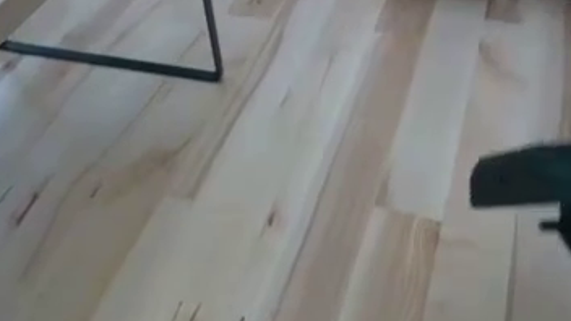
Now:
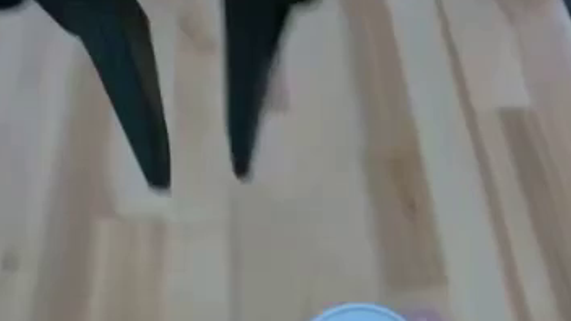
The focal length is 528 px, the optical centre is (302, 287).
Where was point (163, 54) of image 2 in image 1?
[460, 73]
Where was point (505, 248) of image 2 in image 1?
out of view
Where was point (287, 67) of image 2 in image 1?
out of view
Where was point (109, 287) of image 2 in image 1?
[371, 275]
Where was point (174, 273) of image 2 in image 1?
[443, 282]
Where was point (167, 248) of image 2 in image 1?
[440, 256]
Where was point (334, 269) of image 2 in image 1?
out of view
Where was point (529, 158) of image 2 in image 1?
out of view
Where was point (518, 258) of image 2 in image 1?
out of view
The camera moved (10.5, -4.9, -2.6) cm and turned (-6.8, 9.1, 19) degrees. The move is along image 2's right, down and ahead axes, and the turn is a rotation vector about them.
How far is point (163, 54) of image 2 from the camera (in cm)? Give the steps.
Match in image 1: (460, 73)
Lens distortion: small
Without the rotation = (460, 73) rotated by (6.8, -9.1, -19) degrees = (290, -25)
Shift in x = 290 - 163 = 127 px
Pixels from centre = 290 - 302 = -12 px
Depth = (focal length × move right - pixels from centre × move ahead) / shift = (528 × 10.5 - (-12) × (-2.6)) / 127 = (5544 - 31.2) / 127 = 5512.8 / 127 = 43.4 cm
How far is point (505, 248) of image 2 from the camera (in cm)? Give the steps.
Match in image 1: out of view, so can't triangulate
Estimated depth ≈ 33.3 cm
